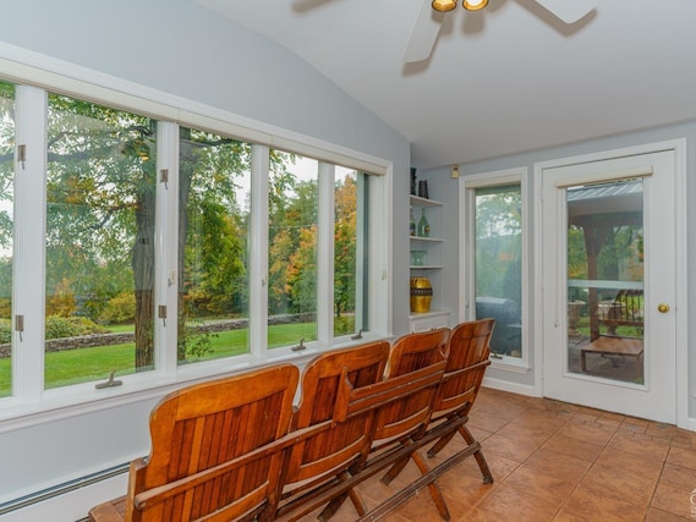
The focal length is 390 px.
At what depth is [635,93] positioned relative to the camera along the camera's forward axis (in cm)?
292

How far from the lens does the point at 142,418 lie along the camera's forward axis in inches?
84.5

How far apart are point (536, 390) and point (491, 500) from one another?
6.68 feet

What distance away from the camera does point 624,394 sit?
3.47 meters

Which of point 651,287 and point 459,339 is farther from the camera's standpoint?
point 651,287

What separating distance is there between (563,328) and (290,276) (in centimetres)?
267

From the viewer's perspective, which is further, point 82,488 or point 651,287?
point 651,287

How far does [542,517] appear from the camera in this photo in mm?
2055

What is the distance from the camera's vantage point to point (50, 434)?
72.0 inches

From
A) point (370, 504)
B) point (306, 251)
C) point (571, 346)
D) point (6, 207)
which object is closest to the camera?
point (6, 207)

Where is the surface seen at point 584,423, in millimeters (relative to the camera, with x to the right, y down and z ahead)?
(1961, 1351, 3300)

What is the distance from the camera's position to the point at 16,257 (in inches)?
71.4

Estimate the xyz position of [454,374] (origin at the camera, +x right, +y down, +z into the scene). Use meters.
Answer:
(0.55, 0.58, 2.03)

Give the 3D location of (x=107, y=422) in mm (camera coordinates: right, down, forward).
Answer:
(-1236, 827, 2008)

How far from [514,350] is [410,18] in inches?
128

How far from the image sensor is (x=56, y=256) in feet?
6.42

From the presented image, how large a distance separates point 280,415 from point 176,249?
1.45 meters

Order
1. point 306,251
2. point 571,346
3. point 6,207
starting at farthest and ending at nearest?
1. point 571,346
2. point 306,251
3. point 6,207

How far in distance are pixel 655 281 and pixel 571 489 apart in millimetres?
1996

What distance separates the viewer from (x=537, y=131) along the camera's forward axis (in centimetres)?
356

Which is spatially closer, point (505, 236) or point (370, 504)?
point (370, 504)

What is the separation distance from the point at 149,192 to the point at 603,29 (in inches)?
114

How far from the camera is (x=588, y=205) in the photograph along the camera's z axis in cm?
367
